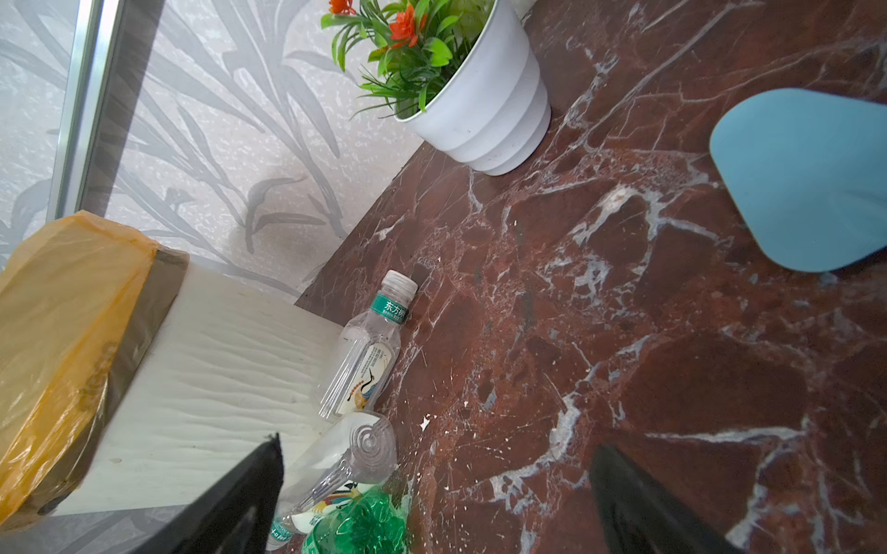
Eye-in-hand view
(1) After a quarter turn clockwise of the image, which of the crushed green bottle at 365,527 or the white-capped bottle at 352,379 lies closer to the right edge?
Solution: The white-capped bottle.
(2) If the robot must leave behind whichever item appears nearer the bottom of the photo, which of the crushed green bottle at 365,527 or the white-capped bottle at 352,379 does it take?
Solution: The white-capped bottle.
